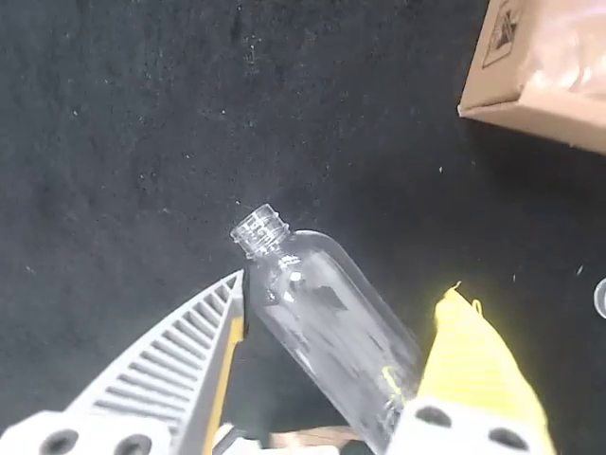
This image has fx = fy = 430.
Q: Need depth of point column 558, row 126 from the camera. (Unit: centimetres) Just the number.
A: 14.8
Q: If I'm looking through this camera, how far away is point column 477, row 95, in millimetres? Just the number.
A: 162
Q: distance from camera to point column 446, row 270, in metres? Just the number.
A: 0.189
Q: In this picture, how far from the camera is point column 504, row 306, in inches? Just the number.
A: 7.5
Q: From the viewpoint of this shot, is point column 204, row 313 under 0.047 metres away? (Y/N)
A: N
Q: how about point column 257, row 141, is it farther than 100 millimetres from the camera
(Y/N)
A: Y
